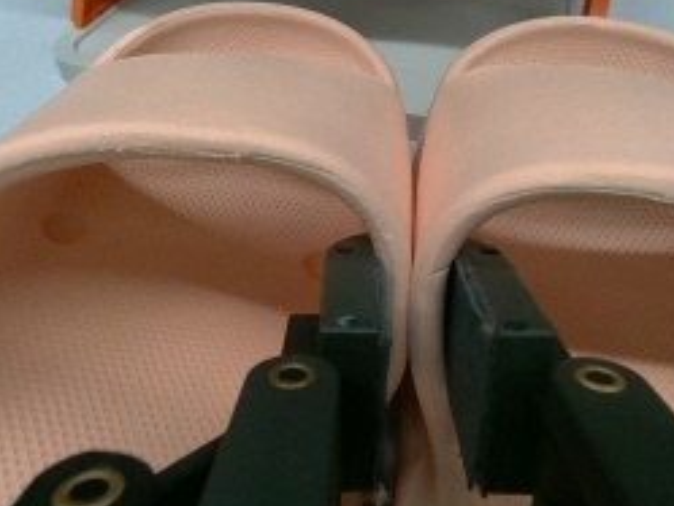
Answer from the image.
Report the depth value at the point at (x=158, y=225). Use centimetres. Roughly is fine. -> 17 cm
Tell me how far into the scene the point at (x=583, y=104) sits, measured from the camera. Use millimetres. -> 103 mm
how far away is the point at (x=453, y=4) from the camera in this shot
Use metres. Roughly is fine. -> 0.30 m
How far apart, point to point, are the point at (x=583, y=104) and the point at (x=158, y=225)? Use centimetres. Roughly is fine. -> 12 cm
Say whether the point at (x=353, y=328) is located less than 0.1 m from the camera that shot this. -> yes
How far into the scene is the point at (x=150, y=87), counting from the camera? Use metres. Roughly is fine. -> 0.10 m
